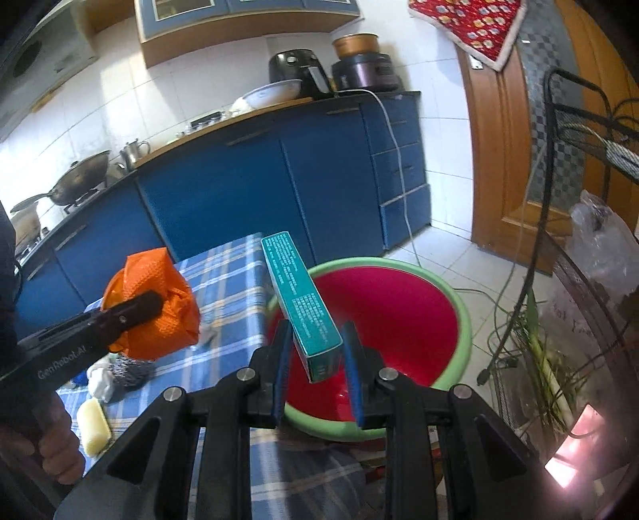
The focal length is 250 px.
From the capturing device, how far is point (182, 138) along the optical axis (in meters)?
0.53

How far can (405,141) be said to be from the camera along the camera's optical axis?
39.73 inches

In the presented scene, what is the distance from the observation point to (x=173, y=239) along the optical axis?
654mm

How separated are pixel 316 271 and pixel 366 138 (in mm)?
782

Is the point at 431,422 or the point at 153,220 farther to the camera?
the point at 153,220

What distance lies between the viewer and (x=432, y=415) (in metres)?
0.06

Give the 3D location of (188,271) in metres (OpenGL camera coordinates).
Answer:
(-0.243, -0.012, -0.420)

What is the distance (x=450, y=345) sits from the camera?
0.778 feet

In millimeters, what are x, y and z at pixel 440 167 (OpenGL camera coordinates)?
(640, 501, -1083)

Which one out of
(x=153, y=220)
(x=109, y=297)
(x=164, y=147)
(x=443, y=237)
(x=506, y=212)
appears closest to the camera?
(x=109, y=297)

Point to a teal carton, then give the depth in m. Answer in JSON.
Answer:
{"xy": [302, 304], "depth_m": 0.124}

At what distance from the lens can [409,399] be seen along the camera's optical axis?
6.3 cm

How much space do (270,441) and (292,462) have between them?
0.06 meters

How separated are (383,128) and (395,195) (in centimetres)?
33.3

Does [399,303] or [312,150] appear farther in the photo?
[312,150]

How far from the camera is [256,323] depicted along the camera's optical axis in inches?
10.27

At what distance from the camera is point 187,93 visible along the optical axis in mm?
842

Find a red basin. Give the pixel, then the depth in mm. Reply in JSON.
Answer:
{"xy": [399, 304], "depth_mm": 348}

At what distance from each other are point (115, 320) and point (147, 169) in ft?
2.07
